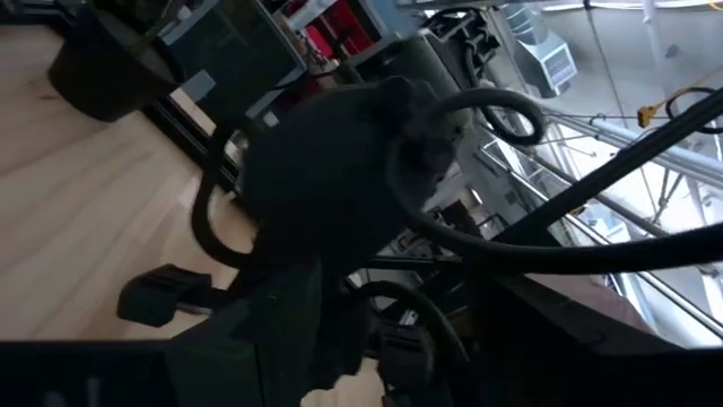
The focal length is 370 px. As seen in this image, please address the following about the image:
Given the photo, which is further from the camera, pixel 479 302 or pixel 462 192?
pixel 462 192

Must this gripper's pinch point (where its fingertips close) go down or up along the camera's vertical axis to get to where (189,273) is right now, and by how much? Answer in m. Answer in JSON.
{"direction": "down", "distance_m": 0.023}

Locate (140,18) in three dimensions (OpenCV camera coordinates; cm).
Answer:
(-27.0, -22.7, 43.7)

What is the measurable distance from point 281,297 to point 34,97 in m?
0.45

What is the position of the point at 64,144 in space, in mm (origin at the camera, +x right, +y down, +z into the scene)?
(-300, -63, 363)

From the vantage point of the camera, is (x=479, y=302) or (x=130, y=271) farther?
(x=130, y=271)

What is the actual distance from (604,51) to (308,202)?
12.915 feet

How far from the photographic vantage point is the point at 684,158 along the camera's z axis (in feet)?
9.21

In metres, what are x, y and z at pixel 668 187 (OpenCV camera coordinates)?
(2.761, -0.179, 3.279)

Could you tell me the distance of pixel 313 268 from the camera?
3.74 inches

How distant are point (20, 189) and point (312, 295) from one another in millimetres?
337

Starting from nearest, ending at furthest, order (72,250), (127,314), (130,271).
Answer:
(127,314), (72,250), (130,271)

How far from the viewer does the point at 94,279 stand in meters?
0.30

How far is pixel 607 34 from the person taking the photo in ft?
9.98

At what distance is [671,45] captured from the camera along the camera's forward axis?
2.61 metres

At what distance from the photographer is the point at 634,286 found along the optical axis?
152.21 inches

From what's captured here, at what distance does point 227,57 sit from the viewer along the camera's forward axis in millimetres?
1693

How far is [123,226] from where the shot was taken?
0.36 m

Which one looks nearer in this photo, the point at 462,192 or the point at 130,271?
the point at 130,271

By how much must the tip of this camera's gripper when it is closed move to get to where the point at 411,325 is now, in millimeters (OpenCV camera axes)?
(20, 56, 122)

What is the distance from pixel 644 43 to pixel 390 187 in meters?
3.67

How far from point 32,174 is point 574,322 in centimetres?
40.9

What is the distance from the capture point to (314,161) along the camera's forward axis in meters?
0.13

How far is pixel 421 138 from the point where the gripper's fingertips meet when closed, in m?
0.05

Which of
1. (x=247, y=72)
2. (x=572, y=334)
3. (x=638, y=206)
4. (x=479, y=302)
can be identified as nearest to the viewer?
(x=572, y=334)

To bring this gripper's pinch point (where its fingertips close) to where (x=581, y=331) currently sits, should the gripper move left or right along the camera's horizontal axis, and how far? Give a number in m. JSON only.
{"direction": "right", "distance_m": 0.026}

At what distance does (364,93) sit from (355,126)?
0.46 inches
